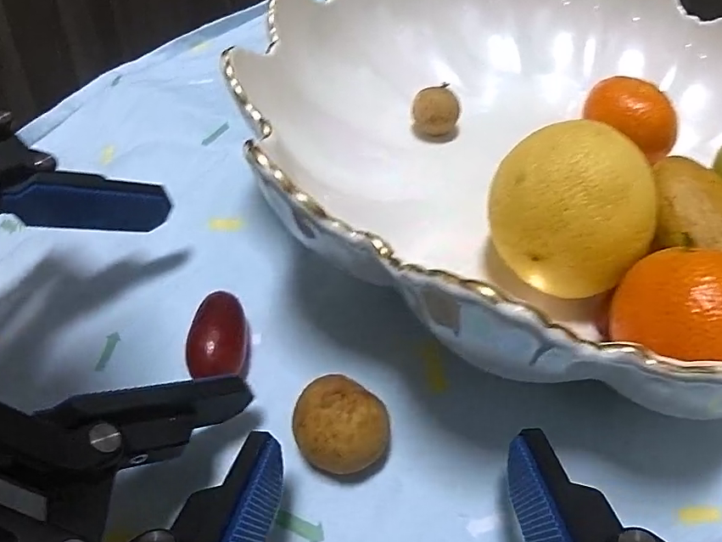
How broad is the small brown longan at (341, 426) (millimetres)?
Probably around 26 millimetres.
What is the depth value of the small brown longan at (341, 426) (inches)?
5.0 inches, roughly.
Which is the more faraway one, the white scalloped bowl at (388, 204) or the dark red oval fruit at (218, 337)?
The white scalloped bowl is more distant.
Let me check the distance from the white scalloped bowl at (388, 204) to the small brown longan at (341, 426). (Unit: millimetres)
Approximately 97 millimetres.
